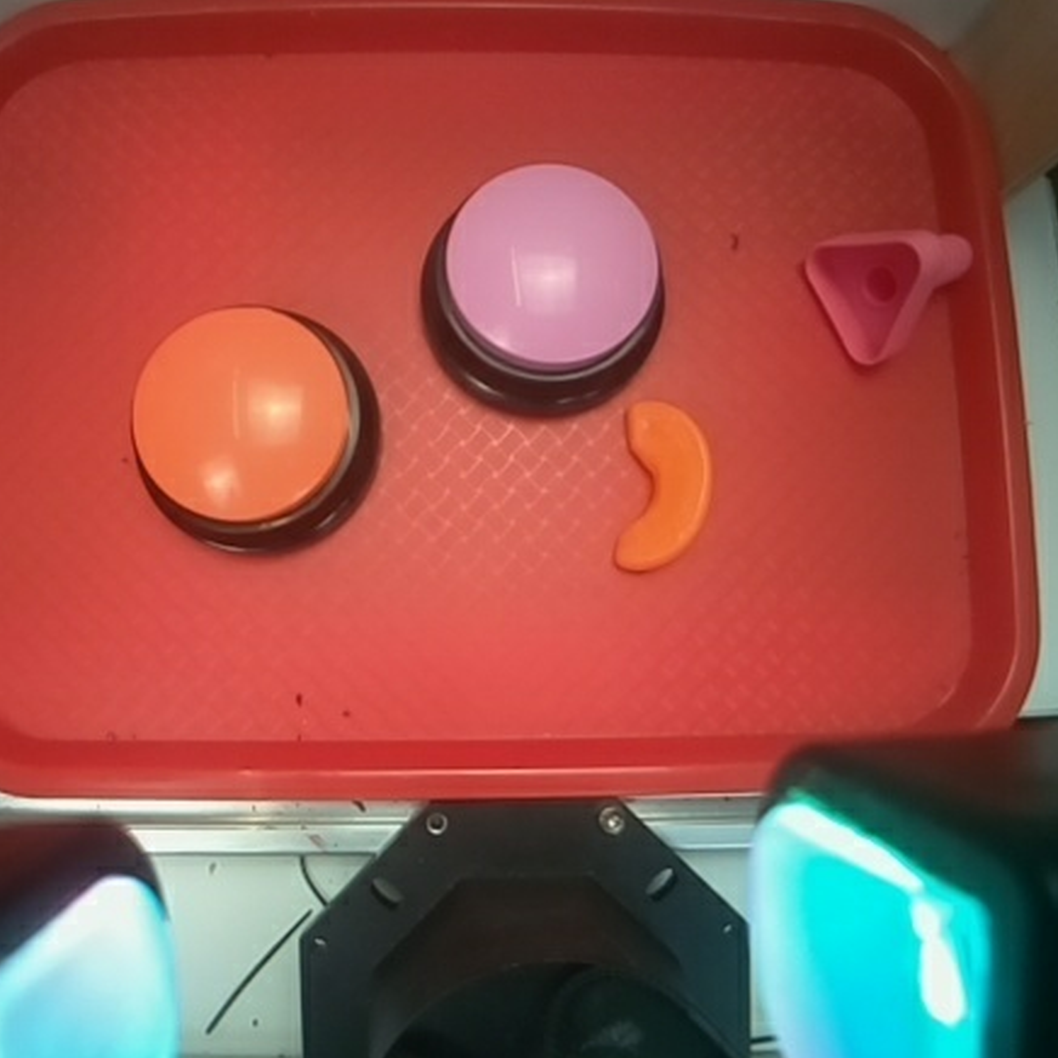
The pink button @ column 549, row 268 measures 7.3 cm across.
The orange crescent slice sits 28.8 cm from the camera.
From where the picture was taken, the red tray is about 28.8 cm away.
